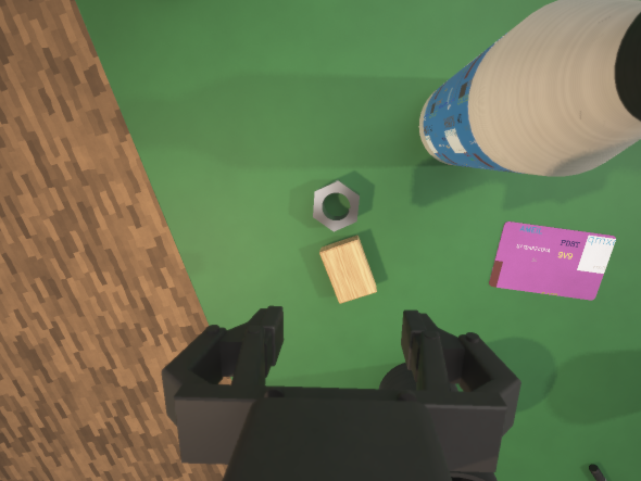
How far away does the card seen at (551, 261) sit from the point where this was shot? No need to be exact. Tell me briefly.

Looks like 234 millimetres.

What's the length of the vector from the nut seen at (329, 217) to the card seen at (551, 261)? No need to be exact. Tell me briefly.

The distance is about 176 millimetres.

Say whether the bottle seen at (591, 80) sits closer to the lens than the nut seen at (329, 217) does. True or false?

true

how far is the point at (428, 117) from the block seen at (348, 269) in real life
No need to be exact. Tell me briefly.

~119 millimetres

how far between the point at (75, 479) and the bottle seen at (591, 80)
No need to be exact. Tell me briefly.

Just about 2311 millimetres.

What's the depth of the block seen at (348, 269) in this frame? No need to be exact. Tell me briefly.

I'd say 240 millimetres.

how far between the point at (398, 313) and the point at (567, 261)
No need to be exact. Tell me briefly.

I'd say 138 millimetres.

